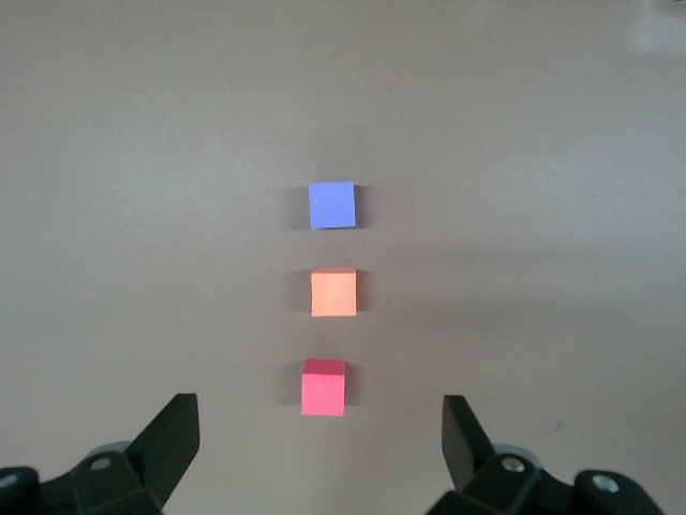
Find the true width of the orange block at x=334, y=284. ~59 mm
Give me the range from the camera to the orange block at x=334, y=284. ~573 mm
